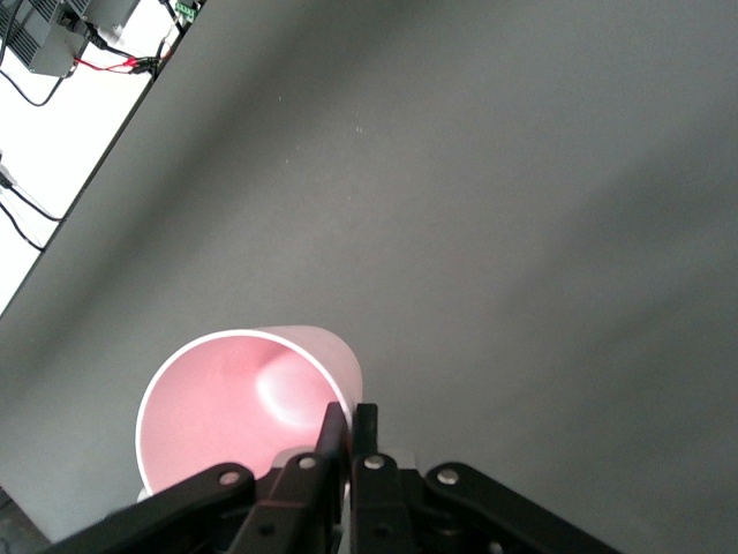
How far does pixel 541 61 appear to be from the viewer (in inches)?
17.76

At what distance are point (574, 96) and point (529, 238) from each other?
0.152m

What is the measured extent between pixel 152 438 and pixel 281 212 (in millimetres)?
439

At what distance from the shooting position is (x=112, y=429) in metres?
0.787

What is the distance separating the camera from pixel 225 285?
0.634 m

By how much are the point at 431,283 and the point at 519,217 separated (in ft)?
0.418

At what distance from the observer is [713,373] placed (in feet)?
1.586

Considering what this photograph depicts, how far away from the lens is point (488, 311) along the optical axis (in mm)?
537

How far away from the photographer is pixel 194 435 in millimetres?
182

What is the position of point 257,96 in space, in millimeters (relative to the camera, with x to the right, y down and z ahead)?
(-141, -224, 547)

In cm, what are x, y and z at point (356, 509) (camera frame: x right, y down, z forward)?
(-0.3, 4.9, 9.4)

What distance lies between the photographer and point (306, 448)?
0.136 metres

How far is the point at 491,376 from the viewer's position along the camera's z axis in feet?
1.823

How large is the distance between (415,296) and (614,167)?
25.8cm

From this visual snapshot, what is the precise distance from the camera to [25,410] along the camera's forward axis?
845mm

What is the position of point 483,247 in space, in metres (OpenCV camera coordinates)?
(0.130, -0.036, 0.519)

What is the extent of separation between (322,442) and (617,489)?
568mm

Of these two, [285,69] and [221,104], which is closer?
[285,69]

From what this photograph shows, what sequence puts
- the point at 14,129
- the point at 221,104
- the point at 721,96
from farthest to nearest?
the point at 14,129
the point at 221,104
the point at 721,96

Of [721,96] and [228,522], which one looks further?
[721,96]

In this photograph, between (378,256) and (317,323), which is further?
(317,323)

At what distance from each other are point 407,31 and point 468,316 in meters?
0.330

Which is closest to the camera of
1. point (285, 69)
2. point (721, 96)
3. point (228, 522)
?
point (228, 522)
